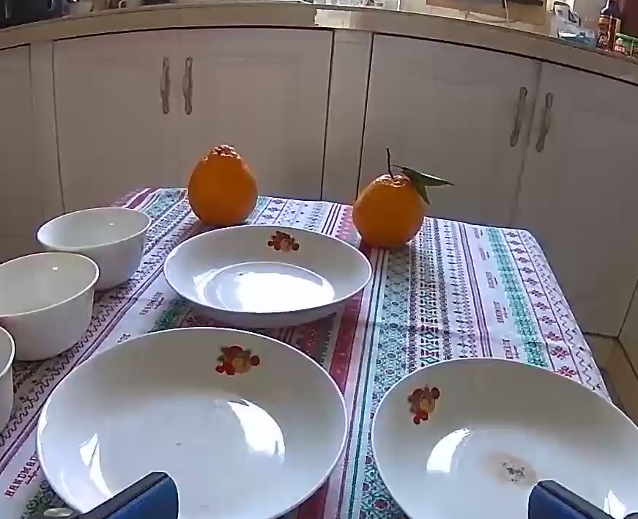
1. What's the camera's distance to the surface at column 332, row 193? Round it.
4 feet
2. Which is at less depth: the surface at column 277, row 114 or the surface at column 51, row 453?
the surface at column 51, row 453
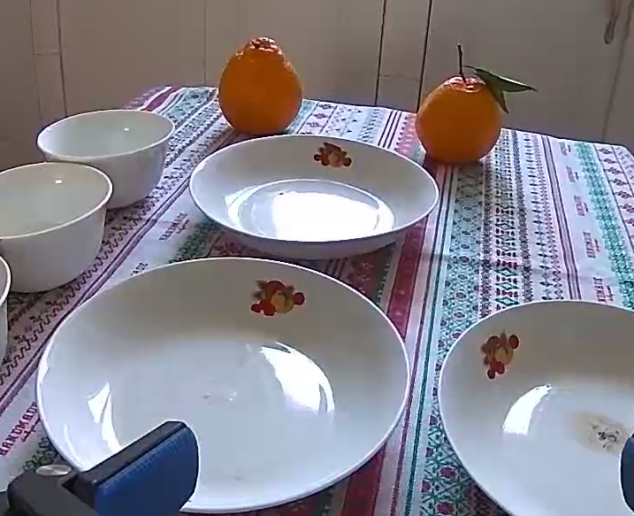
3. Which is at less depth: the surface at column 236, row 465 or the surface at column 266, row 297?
the surface at column 236, row 465
